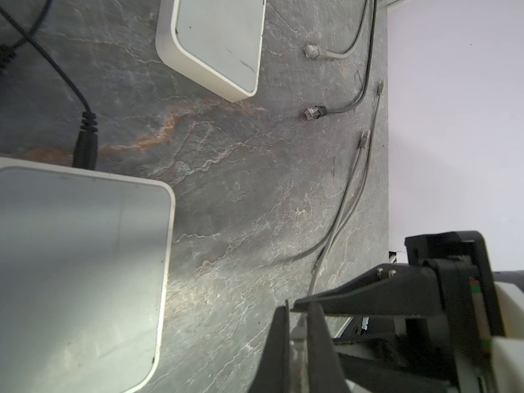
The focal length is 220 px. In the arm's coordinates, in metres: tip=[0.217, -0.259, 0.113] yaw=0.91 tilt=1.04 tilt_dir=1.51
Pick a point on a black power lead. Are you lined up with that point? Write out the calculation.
Black power lead: at (84, 153)
Where the gripper would land if lowered vertically: (172, 277)
Error right in the picture ≈ -0.048 m
Error up in the picture ≈ 0.069 m
Picture right, in the arm's axes = (cos(yaw), sin(yaw)) = (cos(0.91), sin(0.91)) = (0.614, 0.790)
Picture up, in the arm's axes = (-sin(yaw), cos(yaw)) = (-0.790, 0.614)
Move = error right × picture right + error up × picture up = -0.048 × (0.614, 0.790) + 0.069 × (-0.790, 0.614) = (-0.084, 0.004) m
Target = tip + move = (0.217, -0.259) + (-0.084, 0.004) = (0.133, -0.255) m
Distance to move = √((-0.084)² + 0.004²) = 0.084 m
Lined up (within 0.02 m)? 0.084 ≥ 0.02, so no
